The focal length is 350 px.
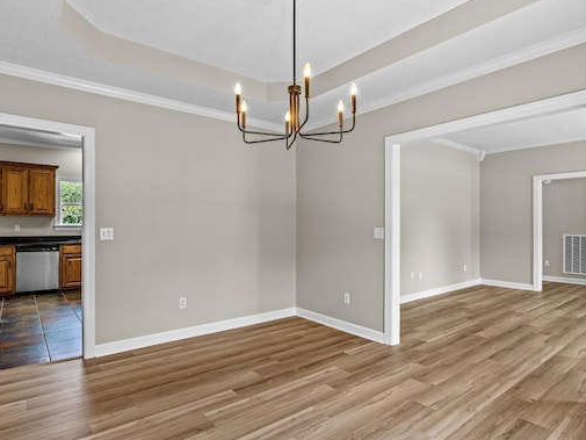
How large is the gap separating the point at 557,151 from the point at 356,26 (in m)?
5.60

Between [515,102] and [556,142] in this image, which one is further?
[556,142]

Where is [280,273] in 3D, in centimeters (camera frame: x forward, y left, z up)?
(473, 18, -72)

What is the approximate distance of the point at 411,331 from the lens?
168 inches

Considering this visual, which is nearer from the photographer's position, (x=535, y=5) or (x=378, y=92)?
(x=535, y=5)

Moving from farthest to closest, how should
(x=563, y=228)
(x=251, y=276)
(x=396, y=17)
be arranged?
(x=563, y=228), (x=251, y=276), (x=396, y=17)

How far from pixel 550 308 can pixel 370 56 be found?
4726 millimetres

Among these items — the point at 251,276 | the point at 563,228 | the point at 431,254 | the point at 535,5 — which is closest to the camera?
the point at 535,5

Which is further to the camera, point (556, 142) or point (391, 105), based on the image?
point (556, 142)

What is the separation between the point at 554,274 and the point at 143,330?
26.5 ft

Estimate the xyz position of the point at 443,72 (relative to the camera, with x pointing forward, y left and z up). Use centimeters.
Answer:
(312, -130, 127)

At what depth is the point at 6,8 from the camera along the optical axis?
7.16 ft

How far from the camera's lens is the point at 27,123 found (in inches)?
118

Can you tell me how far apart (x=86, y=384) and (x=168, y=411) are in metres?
0.87

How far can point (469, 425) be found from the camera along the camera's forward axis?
231 cm

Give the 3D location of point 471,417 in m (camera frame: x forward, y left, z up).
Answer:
(2.41, -1.20, -1.33)

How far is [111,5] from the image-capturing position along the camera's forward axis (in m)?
2.42

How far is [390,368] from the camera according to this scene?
3.17 metres

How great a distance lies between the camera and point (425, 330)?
4308mm

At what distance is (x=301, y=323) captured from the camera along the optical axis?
4.52 meters

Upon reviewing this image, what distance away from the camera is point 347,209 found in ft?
14.0

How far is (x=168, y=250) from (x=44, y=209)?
4388 mm

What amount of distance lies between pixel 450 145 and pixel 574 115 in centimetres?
192
